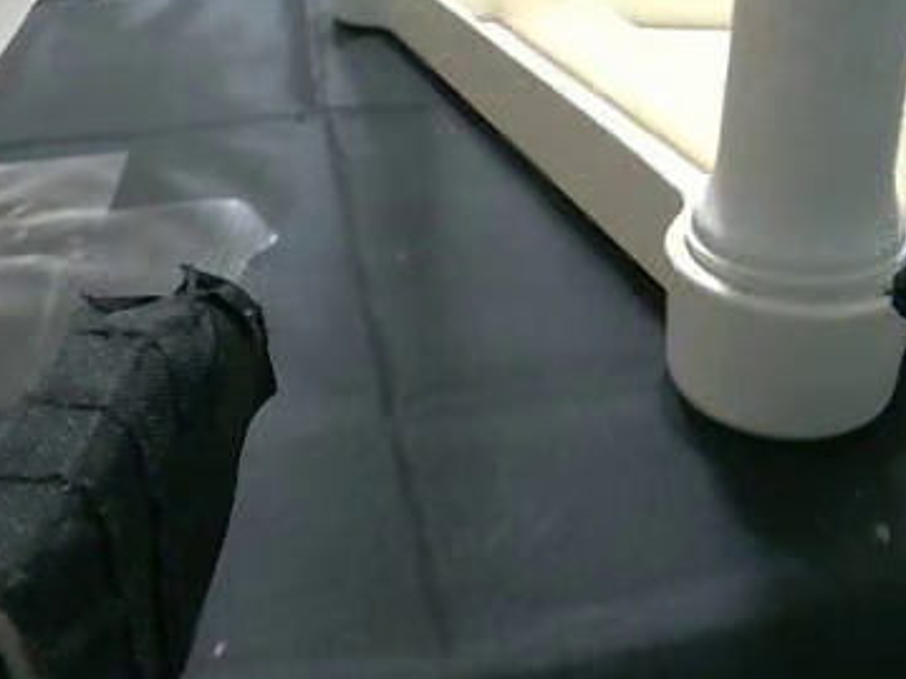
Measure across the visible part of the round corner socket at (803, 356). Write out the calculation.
Real span ≈ 5.4 cm
Endpoints: (667, 305), (894, 390)
Span in the image = √((894 − 667)² + (390 − 305)²) = 242 px
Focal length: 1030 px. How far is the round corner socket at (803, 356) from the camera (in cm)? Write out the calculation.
Depth = focal length × real span / span in the image = 1030 × 5.4 / 242 = 23.0 cm
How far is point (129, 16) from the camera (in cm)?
53.5
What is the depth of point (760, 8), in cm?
20.3
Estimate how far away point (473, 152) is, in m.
0.37
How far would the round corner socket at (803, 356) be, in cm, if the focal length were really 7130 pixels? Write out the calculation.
Depth = focal length × real span / span in the image = 7130 × 5.4 / 242 = 159.1 cm
